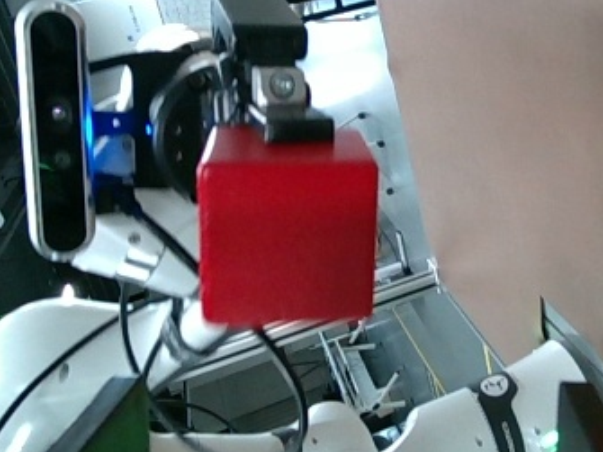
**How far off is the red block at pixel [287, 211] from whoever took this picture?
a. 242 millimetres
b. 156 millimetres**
a.

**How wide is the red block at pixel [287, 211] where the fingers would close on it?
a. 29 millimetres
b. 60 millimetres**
b.

